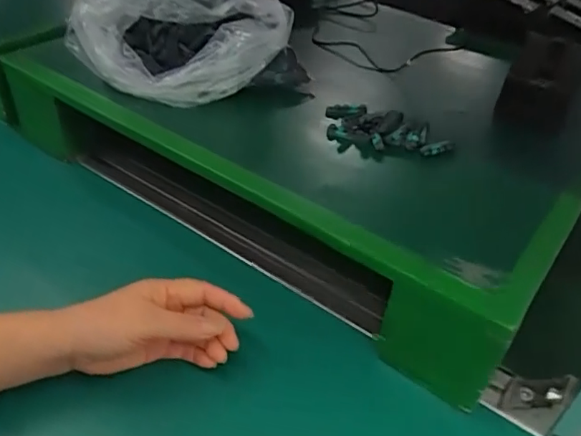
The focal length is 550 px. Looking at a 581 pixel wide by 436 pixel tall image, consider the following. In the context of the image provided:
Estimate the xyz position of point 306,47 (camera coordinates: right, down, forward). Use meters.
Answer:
(0.022, -0.223, 0.718)

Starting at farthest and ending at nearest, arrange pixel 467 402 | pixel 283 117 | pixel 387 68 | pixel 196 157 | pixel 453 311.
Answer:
pixel 387 68, pixel 283 117, pixel 196 157, pixel 467 402, pixel 453 311

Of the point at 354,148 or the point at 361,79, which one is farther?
the point at 361,79

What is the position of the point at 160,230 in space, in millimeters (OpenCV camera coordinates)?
(-135, 13, 576)

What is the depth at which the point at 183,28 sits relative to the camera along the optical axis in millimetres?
626

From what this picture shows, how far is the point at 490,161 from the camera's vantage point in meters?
0.53

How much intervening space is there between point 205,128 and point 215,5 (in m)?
0.18

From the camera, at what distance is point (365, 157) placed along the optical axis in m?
0.51

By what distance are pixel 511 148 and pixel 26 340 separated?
1.521 feet

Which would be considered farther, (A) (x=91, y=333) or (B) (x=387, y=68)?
(B) (x=387, y=68)

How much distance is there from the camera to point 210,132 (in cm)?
53.1

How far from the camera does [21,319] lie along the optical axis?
1.332 ft

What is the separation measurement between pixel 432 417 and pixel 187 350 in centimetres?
20.6

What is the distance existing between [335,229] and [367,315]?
11.0cm

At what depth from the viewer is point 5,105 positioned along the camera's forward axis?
692mm

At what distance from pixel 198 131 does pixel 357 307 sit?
8.85 inches

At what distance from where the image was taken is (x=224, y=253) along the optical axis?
55.2cm

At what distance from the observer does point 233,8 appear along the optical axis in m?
0.62

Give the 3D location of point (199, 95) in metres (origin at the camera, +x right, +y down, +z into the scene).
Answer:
(-0.092, -0.124, 0.555)

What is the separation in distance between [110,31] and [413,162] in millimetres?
349

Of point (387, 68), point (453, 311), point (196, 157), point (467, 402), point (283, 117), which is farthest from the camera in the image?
point (387, 68)

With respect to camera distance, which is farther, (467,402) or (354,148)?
(354,148)

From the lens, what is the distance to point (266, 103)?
1.900ft
